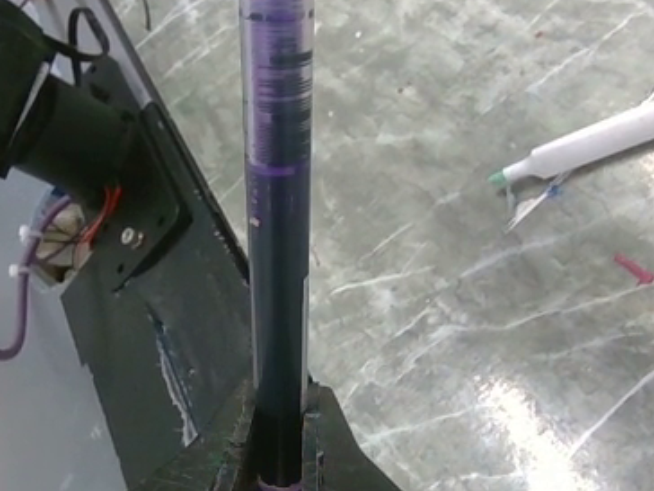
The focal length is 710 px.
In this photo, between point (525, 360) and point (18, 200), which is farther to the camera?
point (18, 200)

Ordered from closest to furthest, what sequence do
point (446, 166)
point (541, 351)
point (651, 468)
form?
point (651, 468) → point (541, 351) → point (446, 166)

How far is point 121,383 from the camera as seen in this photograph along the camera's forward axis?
0.393m

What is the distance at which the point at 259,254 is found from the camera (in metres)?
0.108

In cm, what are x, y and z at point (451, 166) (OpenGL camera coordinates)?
(5.4, 3.4, -31.0)

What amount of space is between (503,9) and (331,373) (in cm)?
17.7

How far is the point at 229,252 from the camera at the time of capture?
0.380 m

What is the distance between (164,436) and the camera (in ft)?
1.166

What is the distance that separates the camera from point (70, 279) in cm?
46.2

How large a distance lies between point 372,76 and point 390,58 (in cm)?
1.2

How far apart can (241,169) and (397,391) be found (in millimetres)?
170

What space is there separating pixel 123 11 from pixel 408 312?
0.383 metres

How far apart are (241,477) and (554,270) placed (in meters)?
0.197

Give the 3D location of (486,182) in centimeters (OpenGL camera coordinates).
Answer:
(6.5, 2.5, -29.7)

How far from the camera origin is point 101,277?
43.9cm

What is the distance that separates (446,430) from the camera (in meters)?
0.267

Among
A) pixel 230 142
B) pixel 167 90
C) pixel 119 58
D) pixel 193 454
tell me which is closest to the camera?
pixel 193 454

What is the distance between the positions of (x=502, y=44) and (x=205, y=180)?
0.185m

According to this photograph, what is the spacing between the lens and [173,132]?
456 mm

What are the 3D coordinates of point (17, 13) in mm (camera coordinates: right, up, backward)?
(-165, 123, -383)

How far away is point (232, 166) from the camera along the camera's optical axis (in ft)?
1.330

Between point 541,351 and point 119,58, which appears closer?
point 541,351

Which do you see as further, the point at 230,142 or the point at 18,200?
the point at 18,200
